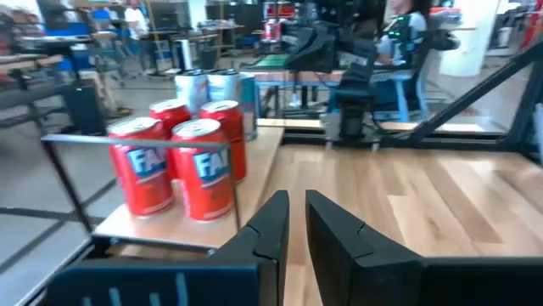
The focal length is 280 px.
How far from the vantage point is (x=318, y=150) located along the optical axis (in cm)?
65.1

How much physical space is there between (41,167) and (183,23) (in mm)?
3055

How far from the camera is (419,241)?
37.8 centimetres

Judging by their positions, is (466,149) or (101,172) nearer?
(466,149)

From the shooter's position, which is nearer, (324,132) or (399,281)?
(399,281)

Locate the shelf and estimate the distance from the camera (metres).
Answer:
(174, 228), 0.350 metres

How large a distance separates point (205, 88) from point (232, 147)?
14.9 centimetres

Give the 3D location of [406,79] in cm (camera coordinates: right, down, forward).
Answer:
(85.3, -48.4, 174.7)

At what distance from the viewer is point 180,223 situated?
361mm

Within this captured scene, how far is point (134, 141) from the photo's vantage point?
31.7cm

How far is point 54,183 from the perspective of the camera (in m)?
2.296

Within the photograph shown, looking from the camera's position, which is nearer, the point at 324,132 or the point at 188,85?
the point at 188,85

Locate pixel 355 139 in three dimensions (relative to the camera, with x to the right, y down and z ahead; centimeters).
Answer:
(19.5, -3.7, 65.0)

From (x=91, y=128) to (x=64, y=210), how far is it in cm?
157.1

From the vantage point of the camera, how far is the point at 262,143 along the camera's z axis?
23.42 inches

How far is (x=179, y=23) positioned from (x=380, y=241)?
5.155 metres

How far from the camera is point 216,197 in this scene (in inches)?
13.65

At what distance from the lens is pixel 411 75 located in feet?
5.629
